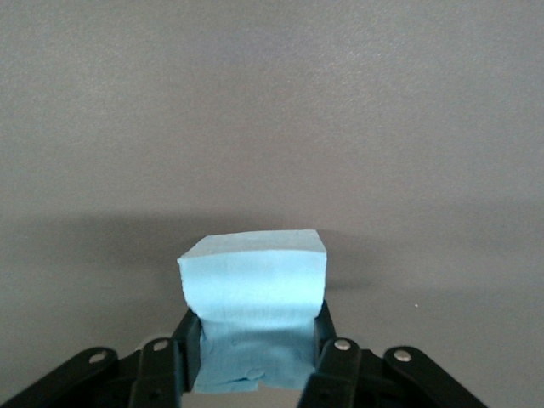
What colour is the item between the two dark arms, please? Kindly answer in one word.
Blue
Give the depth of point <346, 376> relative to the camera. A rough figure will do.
97 millimeters.
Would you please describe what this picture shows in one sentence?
A light blue, block-shaped item with a ragged lower edge sits between the black fingers of a gripper, in front of a plain grey surface.
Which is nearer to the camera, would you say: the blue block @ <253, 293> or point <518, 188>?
The blue block @ <253, 293>.
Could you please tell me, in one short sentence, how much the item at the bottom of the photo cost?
I'm sorry, but I can't tell its price from a photo.
